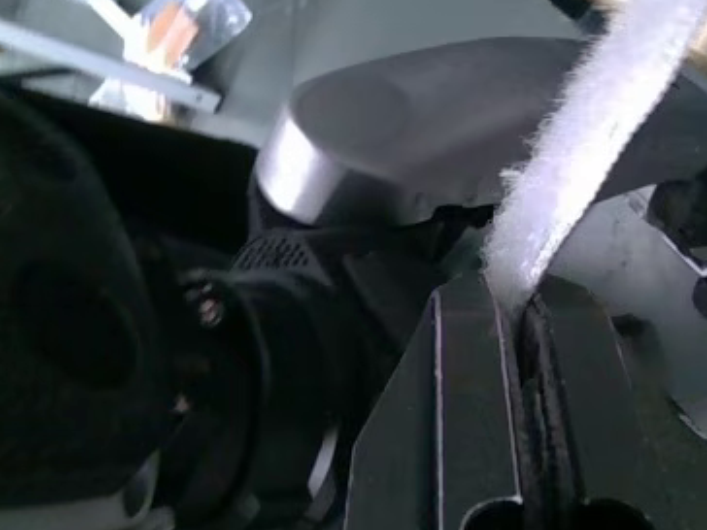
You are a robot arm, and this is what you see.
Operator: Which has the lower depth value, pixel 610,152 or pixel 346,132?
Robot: Pixel 610,152
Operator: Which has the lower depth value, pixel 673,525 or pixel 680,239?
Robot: Pixel 673,525
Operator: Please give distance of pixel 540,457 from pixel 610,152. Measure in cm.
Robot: 3.4 cm
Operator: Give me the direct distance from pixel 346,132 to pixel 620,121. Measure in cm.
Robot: 28.3 cm
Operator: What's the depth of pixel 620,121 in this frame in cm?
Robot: 7.9 cm
